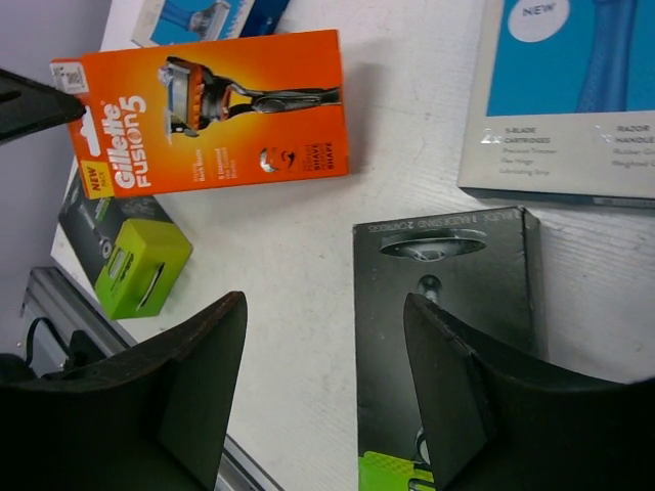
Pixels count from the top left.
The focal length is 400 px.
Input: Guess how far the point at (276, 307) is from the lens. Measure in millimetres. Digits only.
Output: 347
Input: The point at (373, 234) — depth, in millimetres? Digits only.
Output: 236
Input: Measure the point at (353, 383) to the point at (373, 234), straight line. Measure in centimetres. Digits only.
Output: 12.6
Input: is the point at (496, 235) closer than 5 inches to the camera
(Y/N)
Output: N.
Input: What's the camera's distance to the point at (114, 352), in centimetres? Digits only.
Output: 50.0
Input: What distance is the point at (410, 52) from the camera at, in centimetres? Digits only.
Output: 29.2
